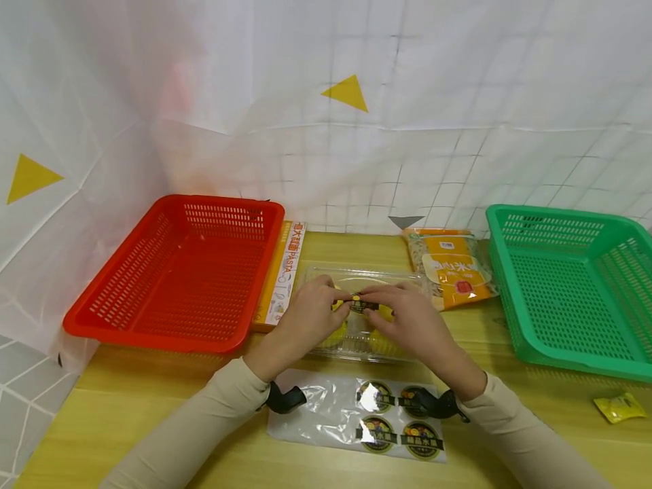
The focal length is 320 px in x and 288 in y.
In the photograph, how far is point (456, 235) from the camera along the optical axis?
709 millimetres

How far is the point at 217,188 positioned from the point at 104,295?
0.30m

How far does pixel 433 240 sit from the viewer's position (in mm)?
689

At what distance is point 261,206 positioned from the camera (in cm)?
65.4

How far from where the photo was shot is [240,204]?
659 millimetres

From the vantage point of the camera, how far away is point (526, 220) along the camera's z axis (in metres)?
0.68

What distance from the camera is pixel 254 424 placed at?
17.42 inches

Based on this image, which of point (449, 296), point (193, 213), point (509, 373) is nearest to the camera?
point (509, 373)

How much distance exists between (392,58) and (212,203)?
0.43 m

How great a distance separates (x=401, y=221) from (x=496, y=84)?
1.045 ft

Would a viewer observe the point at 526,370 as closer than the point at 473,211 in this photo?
Yes

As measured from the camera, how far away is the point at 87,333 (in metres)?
0.42

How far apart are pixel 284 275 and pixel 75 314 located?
0.33 metres

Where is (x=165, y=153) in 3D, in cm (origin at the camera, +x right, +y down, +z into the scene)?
(-29.7, -18.5, 58.0)

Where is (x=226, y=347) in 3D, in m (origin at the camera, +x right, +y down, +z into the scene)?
(-0.136, 0.154, 0.428)

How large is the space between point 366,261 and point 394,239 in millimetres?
101

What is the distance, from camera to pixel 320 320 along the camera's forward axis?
0.41 m

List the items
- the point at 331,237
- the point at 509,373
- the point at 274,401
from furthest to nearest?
the point at 331,237 → the point at 509,373 → the point at 274,401

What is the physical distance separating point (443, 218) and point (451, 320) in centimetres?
24.4

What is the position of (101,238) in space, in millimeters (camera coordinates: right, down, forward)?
(-351, -11, 482)

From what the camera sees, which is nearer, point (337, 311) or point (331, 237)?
point (337, 311)

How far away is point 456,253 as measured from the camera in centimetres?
66.1

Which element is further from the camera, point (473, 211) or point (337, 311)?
point (473, 211)
